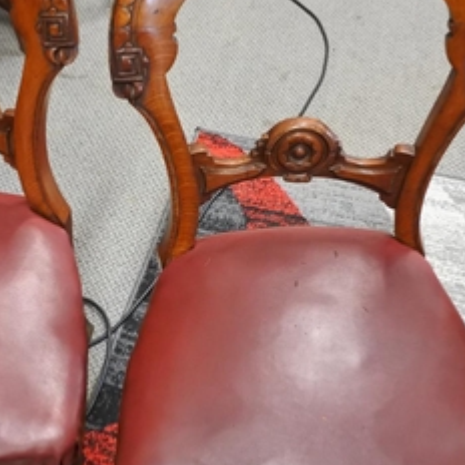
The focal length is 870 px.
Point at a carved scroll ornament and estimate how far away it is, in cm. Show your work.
Pixel: (305, 161)
Opposite edges: (193, 157), (409, 163)
Apparent span = √((409 − 193)² + (163 − 157)²) = 216 px
True span ≈ 26.6 cm
Depth = focal length × true span / apparent span = 870 × 26.6 / 216 = 107.1 cm
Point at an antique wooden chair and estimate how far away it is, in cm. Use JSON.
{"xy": [309, 329], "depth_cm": 105.5}
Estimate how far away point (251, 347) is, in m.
1.043
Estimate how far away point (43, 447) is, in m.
1.018
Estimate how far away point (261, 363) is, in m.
1.029
